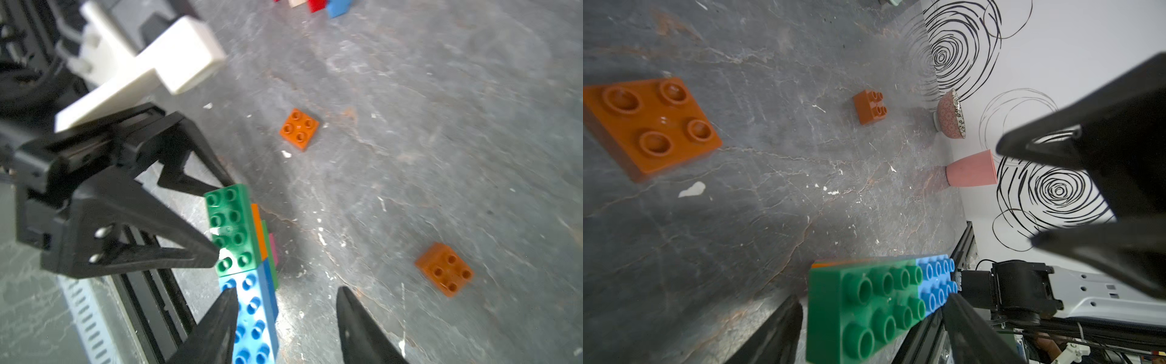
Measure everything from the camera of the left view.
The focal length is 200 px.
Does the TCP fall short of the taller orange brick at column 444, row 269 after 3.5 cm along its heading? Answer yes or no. yes
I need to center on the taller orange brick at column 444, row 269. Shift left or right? right
